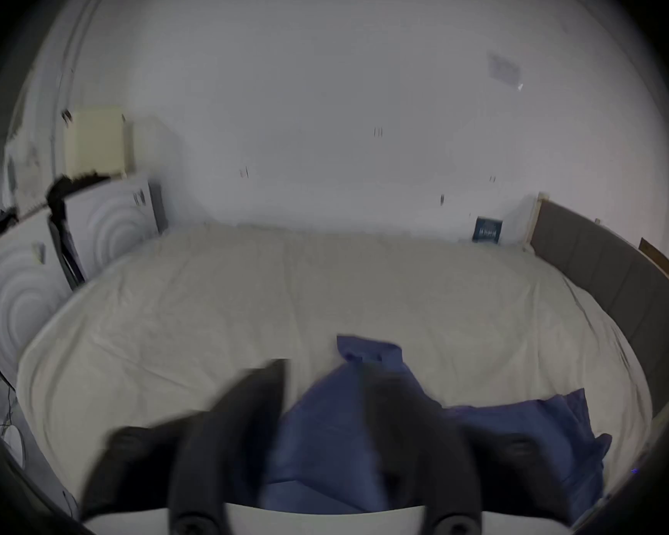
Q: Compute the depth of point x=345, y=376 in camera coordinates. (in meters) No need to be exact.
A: Approximately 0.30 m.
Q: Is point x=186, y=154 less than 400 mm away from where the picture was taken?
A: No.
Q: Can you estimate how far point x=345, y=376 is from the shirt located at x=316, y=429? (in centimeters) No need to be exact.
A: Approximately 9 cm.
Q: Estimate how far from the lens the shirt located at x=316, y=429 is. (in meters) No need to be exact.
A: Approximately 0.23 m.
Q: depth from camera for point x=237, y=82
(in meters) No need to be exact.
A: Approximately 0.73 m.
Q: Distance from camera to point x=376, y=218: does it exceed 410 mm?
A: Yes.
